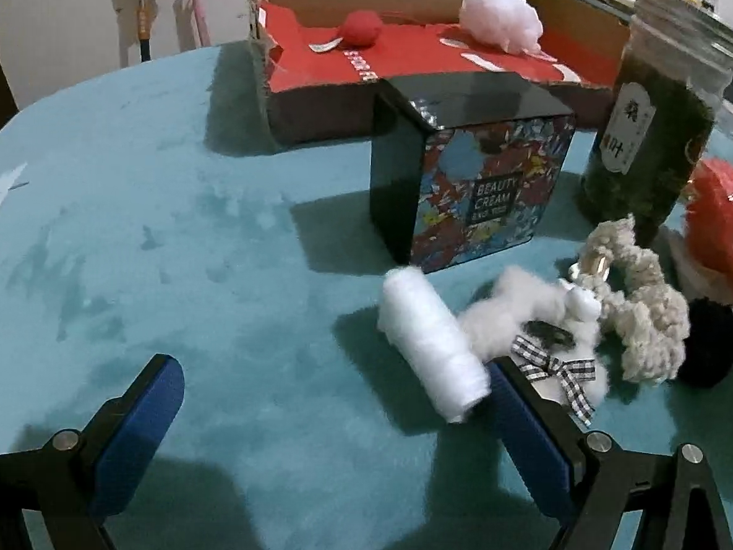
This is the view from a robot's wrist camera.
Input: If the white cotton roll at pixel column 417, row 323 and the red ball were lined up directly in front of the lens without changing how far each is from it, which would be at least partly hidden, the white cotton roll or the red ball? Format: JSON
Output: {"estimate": "the red ball"}
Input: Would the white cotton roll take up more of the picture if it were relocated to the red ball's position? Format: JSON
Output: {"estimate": "no"}
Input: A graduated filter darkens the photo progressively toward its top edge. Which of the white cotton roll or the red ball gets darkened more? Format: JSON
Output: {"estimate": "the red ball"}
